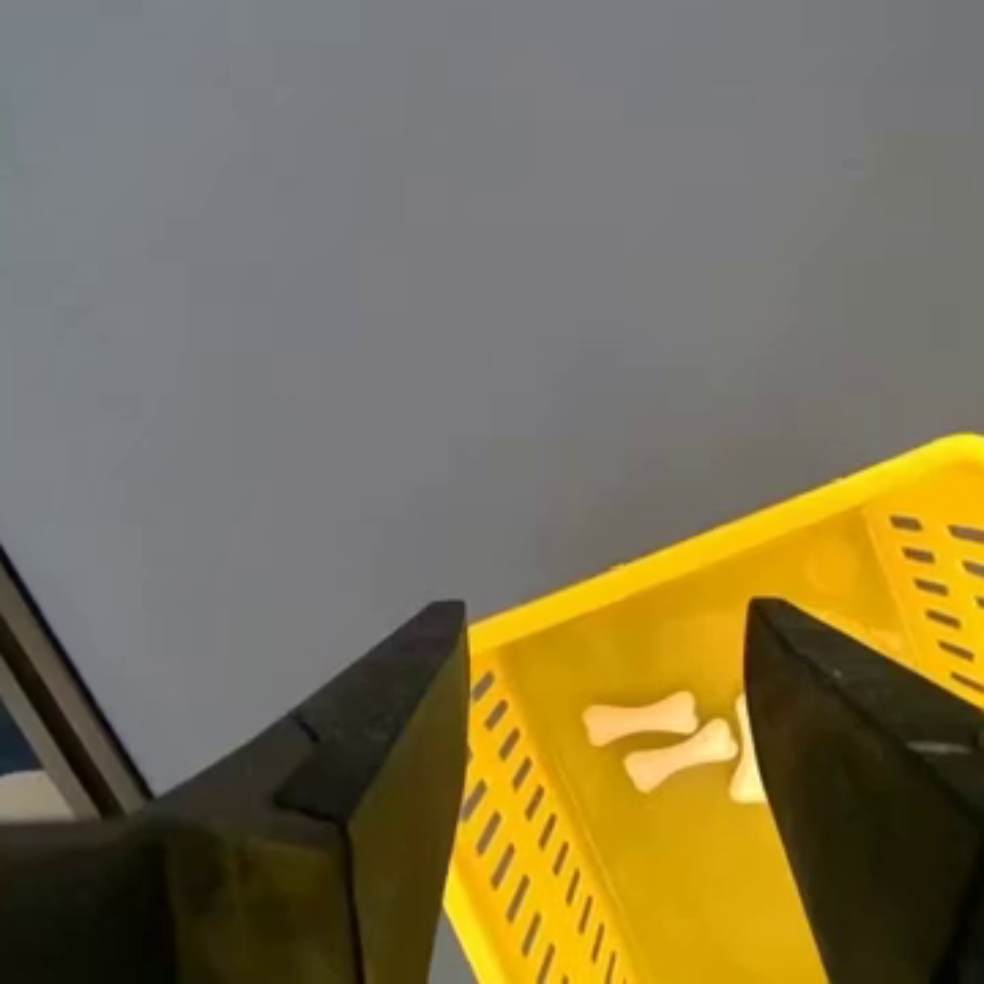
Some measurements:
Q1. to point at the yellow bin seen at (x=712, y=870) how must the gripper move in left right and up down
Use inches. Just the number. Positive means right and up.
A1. (+1.2, -3.9)

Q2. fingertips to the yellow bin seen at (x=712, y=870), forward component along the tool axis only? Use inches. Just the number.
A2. 2.7

